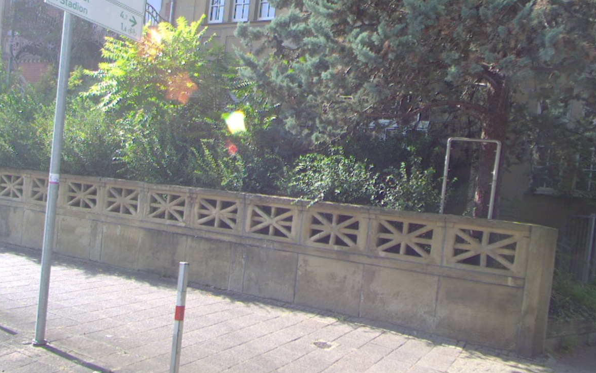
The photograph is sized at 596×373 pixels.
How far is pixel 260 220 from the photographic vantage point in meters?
7.09

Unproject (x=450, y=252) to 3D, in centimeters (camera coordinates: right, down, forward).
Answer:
(181, 76, 597)

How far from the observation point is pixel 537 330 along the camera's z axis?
5.47 metres

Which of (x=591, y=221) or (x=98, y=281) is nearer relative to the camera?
(x=98, y=281)

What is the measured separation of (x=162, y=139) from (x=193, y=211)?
2116 mm

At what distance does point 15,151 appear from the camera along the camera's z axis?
9.31 metres

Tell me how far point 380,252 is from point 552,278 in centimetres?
193

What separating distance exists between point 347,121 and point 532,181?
6.19 m

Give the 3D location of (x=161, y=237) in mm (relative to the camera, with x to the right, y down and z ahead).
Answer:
(-2108, 760, 7705)

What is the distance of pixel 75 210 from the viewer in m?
8.57

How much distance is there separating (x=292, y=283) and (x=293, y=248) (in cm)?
46

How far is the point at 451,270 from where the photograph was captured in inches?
234

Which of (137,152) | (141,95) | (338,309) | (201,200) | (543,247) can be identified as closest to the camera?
(543,247)

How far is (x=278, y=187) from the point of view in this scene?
765 centimetres

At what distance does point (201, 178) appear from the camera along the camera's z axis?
25.1ft

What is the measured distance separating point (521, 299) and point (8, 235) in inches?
341

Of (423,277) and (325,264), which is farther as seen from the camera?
(325,264)

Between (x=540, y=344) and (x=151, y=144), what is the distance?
21.1 feet

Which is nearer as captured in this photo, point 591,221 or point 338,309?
point 338,309

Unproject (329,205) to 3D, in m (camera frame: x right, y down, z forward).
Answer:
(0.41, 0.24, 6.59)

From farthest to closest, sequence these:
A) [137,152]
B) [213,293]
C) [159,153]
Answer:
1. [137,152]
2. [159,153]
3. [213,293]

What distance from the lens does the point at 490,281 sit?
5.75 metres

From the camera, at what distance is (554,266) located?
18.3 ft
